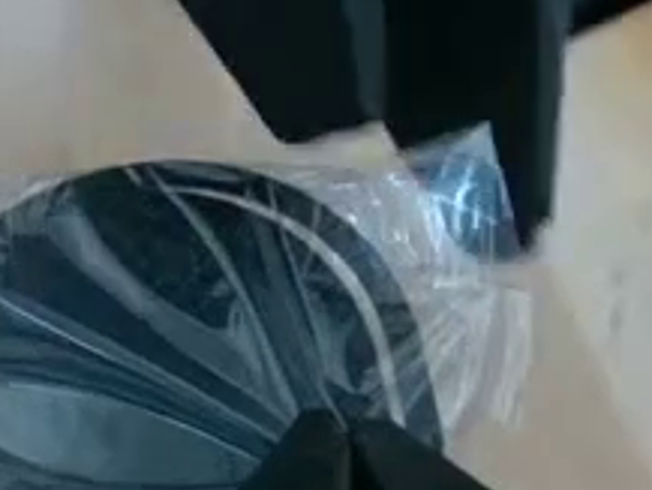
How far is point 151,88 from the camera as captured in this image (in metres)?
0.290

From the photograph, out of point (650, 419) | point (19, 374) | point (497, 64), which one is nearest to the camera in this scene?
point (19, 374)

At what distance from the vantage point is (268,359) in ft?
0.388

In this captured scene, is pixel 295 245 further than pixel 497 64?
No

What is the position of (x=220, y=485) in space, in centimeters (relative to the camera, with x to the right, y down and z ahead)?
(-1.2, 2.8, 11.2)

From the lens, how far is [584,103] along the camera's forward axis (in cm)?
37.5

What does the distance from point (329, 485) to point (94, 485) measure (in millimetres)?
39

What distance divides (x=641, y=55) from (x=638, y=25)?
0.086 ft

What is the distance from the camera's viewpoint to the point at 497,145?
154 millimetres

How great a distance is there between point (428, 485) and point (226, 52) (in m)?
0.057

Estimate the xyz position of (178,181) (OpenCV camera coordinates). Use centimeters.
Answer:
(-1.9, -0.8, 12.7)

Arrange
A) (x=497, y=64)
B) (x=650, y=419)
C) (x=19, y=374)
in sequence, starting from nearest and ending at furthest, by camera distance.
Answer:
1. (x=19, y=374)
2. (x=497, y=64)
3. (x=650, y=419)

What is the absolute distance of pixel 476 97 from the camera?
0.161 m

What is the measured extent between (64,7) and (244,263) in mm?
210

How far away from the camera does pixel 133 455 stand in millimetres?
113

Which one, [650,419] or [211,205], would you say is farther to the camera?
[650,419]

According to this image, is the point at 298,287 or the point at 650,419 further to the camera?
the point at 650,419

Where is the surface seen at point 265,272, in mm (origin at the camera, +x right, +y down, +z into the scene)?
(-8, 3, 123)

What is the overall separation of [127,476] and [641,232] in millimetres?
247

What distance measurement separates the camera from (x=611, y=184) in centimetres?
33.8

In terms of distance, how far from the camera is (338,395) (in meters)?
0.118

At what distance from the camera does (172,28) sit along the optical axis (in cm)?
31.7
